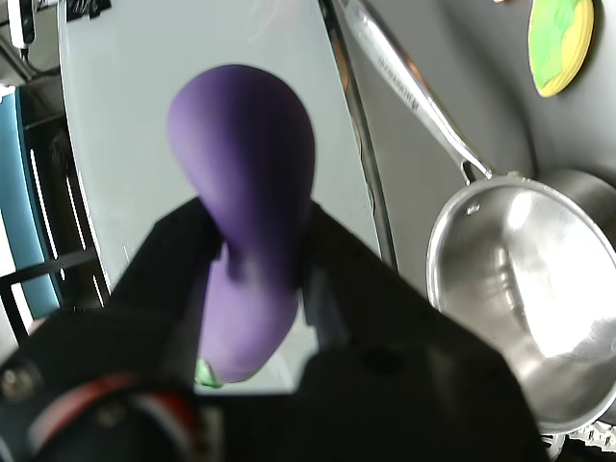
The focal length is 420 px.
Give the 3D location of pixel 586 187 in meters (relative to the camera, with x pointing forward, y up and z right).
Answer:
(0.225, 0.032, 0.199)

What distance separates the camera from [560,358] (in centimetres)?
31.6

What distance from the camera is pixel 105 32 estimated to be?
0.444 metres

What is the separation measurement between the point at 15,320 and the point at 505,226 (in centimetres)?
442.3

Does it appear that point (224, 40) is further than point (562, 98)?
Yes

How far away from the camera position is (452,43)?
357 mm

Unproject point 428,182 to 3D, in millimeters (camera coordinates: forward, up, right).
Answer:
(465, 60, 153)

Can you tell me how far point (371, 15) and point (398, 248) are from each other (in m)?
0.337

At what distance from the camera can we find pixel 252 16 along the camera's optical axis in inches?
19.63

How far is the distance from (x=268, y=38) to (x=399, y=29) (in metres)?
0.184

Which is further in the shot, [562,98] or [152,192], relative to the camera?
[152,192]

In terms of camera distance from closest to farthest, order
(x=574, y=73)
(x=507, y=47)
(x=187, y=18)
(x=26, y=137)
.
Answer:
1. (x=574, y=73)
2. (x=507, y=47)
3. (x=187, y=18)
4. (x=26, y=137)

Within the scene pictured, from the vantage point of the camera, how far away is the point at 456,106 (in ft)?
1.262

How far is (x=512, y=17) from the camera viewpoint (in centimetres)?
27.8

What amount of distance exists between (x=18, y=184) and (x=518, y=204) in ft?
15.018

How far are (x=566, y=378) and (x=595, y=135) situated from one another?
0.710ft

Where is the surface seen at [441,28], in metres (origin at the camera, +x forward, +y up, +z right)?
(0.362, 0.211, 0.147)

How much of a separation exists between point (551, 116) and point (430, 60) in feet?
0.520

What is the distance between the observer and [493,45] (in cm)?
31.2

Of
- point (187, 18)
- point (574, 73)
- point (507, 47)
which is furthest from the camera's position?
point (187, 18)

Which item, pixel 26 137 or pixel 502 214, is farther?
pixel 26 137

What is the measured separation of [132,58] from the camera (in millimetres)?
462

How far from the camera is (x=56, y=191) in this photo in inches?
163.90
